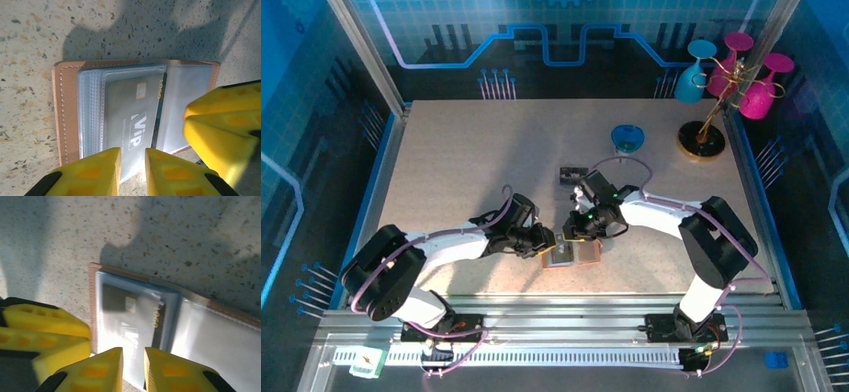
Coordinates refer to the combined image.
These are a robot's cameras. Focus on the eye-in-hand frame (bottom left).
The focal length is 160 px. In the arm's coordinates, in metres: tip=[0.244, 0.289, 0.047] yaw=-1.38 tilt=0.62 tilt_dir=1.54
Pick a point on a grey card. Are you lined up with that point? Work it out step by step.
Grey card: at (130, 318)
Spot straight below the gripper: (152, 336)
Error right in the picture: about -0.018 m
Error up in the picture: about 0.009 m
Picture right, in the arm's axes = (cos(yaw), sin(yaw)) = (cos(-1.38), sin(-1.38)) = (0.190, -0.982)
Picture up, in the arm's axes = (-sin(yaw), cos(yaw)) = (0.982, 0.190)
Move = error right * picture right + error up * picture up = -0.018 * (0.190, -0.982) + 0.009 * (0.982, 0.190) = (0.005, 0.019) m
New position = tip + move = (0.244, 0.289) + (0.005, 0.019) = (0.249, 0.308) m
Distance to move = sqrt(0.005^2 + 0.019^2) = 0.01965 m
Lined up (within 0.02 m)? 0.01965 < 0.02, so yes
